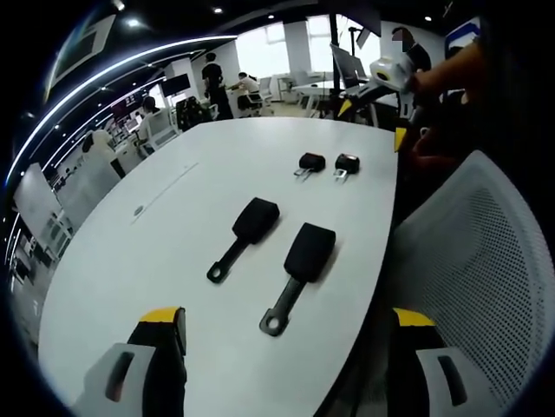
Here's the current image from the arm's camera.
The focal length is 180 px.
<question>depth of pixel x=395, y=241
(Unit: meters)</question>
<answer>Roughly 0.283m</answer>
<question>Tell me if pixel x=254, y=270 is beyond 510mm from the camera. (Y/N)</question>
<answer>N</answer>
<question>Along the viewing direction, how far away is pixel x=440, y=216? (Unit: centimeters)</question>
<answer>Roughly 18.5cm</answer>
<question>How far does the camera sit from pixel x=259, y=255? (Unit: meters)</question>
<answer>Roughly 0.270m</answer>
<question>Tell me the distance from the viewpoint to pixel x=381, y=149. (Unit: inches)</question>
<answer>Roughly 17.9in</answer>
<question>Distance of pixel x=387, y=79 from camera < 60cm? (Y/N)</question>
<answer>Y</answer>
